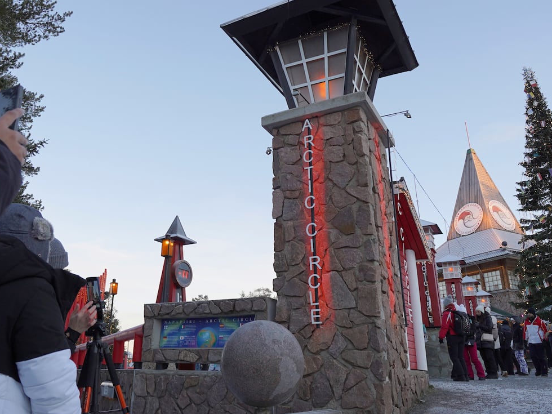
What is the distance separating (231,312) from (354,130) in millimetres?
3491

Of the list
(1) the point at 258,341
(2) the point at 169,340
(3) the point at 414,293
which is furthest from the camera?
(3) the point at 414,293

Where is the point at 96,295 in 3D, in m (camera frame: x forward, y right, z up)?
(3.99, -1.46, -0.72)

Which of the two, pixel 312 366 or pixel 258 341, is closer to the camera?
pixel 258 341

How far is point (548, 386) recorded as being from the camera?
10509mm

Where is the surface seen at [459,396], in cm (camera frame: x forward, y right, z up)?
(874, 299, -310)

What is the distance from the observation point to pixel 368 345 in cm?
715

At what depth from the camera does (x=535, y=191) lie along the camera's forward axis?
2668cm

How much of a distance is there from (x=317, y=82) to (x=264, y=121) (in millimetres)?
1237

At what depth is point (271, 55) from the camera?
30.9 feet

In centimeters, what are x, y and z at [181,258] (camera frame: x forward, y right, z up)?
(1399, -268, -142)

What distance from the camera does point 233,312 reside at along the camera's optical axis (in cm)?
789

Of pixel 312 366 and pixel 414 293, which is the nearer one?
pixel 312 366

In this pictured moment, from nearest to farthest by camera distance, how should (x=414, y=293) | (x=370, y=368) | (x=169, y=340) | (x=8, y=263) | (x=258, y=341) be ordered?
(x=8, y=263)
(x=258, y=341)
(x=370, y=368)
(x=169, y=340)
(x=414, y=293)

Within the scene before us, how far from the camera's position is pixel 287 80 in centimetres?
924

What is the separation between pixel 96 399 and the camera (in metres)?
4.59

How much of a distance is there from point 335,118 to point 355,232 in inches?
78.1

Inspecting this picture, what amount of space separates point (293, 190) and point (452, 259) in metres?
17.0

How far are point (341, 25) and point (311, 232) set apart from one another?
377 centimetres

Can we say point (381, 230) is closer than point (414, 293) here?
Yes

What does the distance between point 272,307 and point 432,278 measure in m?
12.2

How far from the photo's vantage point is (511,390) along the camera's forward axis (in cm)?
925

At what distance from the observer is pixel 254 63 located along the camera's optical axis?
9853mm
